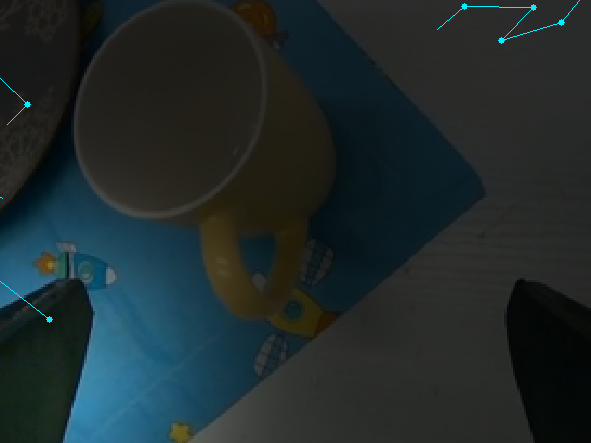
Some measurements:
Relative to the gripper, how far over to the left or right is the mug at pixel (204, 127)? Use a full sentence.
The horizontal offset in the image from the tool tip to the mug at pixel (204, 127) is 3.8 cm left.

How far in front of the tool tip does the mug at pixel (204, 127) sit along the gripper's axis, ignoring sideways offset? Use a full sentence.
Measured along the approach axis, the fingertips are short of the mug at pixel (204, 127) by 13.3 cm.

